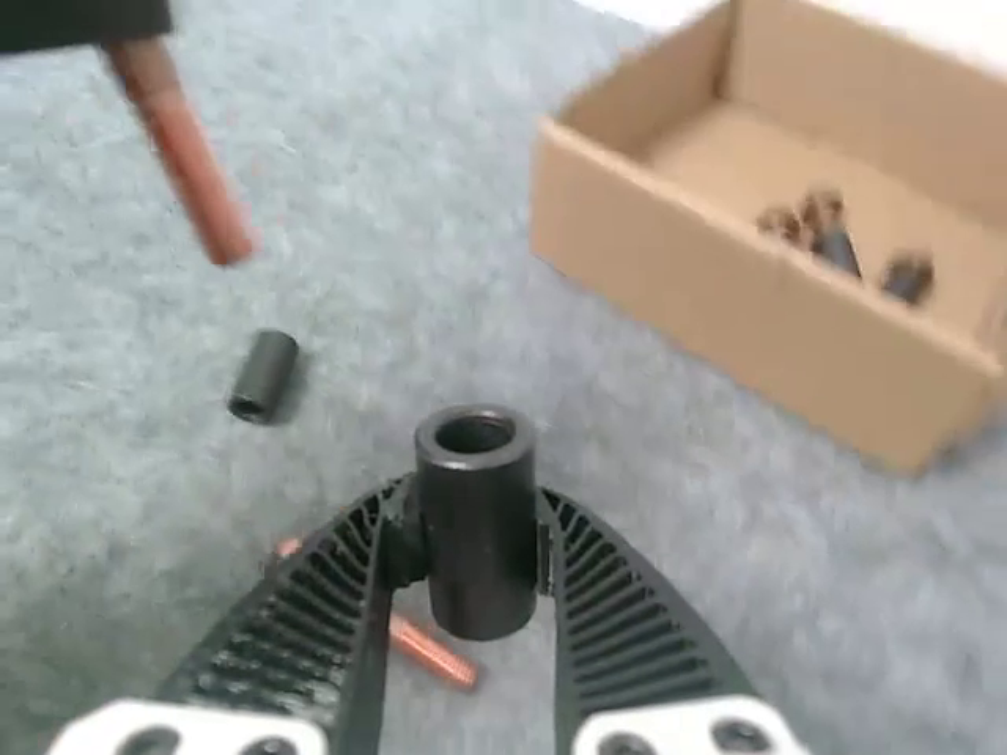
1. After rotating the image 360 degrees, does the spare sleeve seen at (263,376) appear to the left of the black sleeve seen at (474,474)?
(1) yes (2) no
(1)
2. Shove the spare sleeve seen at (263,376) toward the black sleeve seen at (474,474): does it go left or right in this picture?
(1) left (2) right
(2)
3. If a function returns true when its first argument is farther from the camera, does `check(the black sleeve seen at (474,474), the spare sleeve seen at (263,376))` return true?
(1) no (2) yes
(1)
